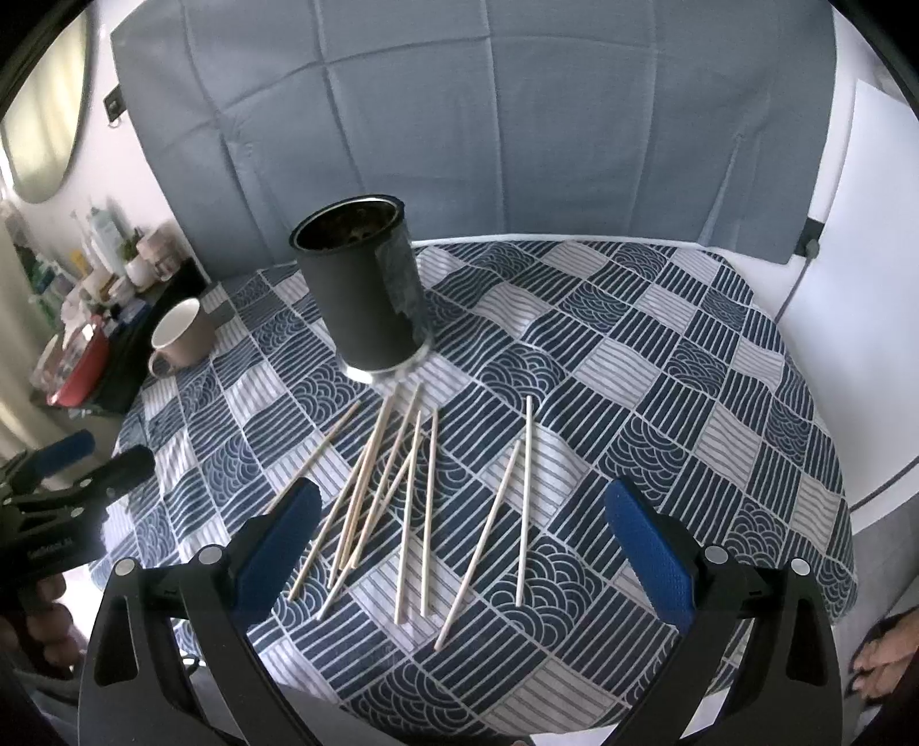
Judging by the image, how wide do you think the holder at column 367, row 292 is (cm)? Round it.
Around 10 centimetres across.
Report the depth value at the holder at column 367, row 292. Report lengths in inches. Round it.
I'd estimate 11 inches.
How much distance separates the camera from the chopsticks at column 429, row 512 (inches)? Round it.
I'd say 11 inches.
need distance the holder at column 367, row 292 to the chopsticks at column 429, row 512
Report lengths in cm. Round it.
Straight line: 19 centimetres.
